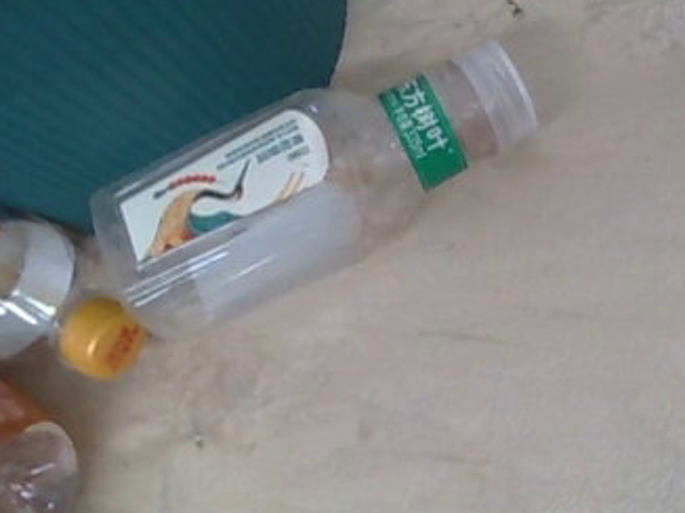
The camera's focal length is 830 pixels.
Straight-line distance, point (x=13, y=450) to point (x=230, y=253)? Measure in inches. 4.3 inches
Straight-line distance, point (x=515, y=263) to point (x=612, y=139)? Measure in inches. 2.4 inches
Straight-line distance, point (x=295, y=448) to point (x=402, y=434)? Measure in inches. 1.7 inches
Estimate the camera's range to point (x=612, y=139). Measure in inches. 12.2 inches
